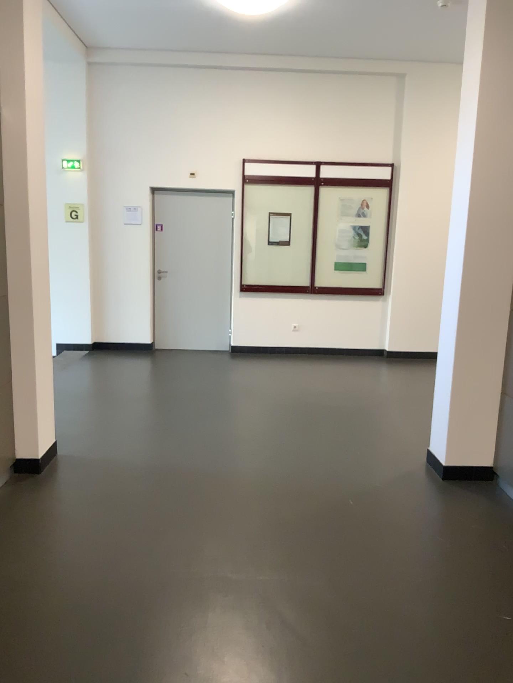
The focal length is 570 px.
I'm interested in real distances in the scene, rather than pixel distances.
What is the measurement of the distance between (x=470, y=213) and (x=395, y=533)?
1.83 m

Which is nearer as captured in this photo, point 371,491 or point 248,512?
point 248,512

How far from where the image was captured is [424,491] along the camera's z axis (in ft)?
11.2

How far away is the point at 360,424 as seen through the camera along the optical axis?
15.0 feet

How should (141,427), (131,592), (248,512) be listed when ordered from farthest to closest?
(141,427), (248,512), (131,592)

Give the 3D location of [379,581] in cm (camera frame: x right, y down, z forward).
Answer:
(53, 105, 249)

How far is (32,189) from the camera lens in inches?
128

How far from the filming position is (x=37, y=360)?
3.51 metres

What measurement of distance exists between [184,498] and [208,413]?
59.5 inches

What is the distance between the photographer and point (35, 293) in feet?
11.2

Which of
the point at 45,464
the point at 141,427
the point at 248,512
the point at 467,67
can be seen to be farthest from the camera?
the point at 141,427

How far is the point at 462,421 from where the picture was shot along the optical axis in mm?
3531

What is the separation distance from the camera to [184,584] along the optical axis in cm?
241

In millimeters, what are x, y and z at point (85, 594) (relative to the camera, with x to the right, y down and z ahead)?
(-697, 1036, 2322)

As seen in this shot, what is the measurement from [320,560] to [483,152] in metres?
2.37

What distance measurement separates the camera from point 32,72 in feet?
10.7

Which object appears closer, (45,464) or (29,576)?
(29,576)

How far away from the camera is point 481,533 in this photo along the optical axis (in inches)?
115

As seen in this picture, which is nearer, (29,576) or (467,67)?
(29,576)

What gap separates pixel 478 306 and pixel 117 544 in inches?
93.9

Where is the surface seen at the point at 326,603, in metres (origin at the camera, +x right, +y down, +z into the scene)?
(0.28, 1.07, 2.33)

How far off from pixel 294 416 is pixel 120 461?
1560 millimetres

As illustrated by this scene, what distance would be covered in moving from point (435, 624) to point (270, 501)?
3.86 ft
